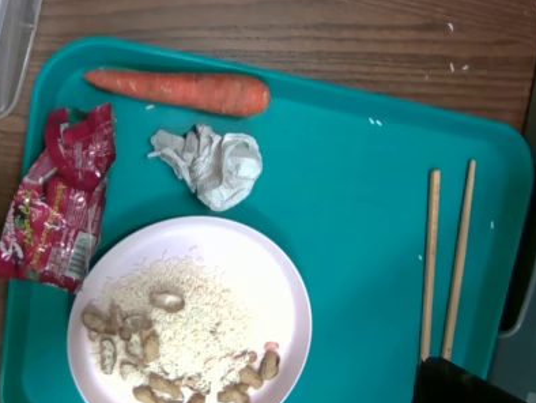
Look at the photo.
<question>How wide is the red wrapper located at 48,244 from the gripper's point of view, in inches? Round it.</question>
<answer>2</answer>
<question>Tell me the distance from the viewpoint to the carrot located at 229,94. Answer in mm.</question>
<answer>306</answer>
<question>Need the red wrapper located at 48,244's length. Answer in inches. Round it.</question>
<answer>5</answer>
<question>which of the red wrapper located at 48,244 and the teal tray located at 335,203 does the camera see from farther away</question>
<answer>teal tray</answer>
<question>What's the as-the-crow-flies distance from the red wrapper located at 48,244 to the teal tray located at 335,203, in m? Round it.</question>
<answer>0.22</answer>
